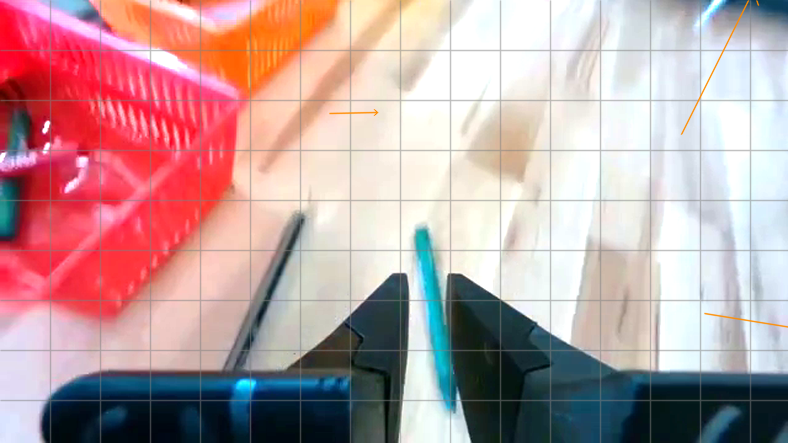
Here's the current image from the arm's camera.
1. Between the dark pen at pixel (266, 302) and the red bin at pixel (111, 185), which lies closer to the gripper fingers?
the dark pen
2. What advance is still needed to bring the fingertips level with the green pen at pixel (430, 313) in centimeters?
approx. 6.4 cm
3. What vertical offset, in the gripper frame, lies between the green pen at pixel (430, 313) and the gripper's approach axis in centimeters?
4.7 cm down
